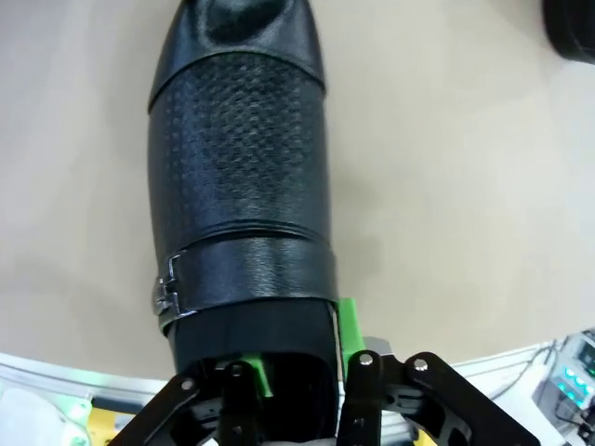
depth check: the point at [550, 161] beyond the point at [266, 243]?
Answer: yes
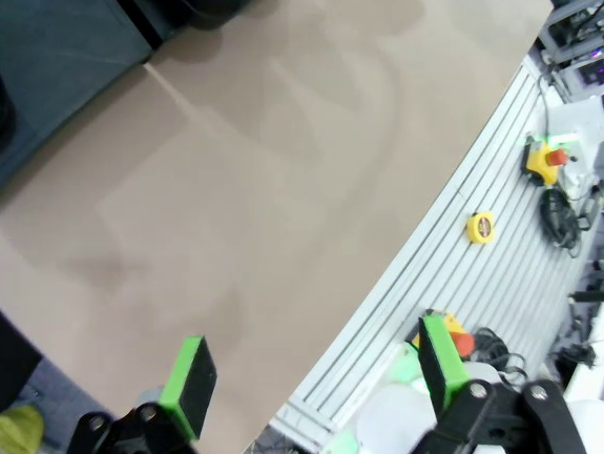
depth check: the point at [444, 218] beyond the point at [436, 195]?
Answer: yes
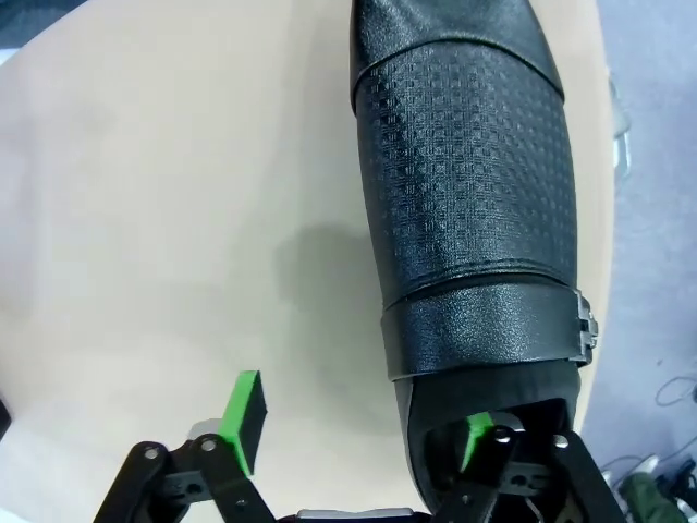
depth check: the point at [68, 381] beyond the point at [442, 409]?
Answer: yes
